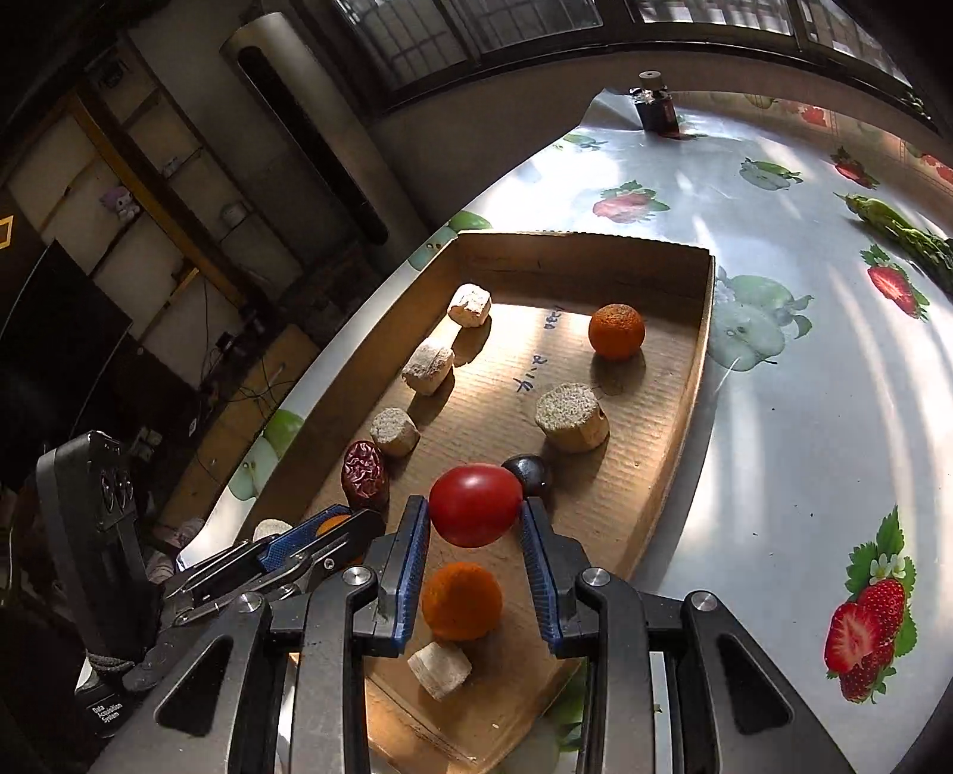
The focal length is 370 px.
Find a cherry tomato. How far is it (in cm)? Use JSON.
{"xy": [475, 503], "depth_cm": 11.1}
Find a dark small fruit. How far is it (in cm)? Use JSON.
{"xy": [534, 474], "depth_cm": 15.8}
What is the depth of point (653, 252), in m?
0.188
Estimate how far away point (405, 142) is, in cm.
142.5
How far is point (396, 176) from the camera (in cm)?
164.2
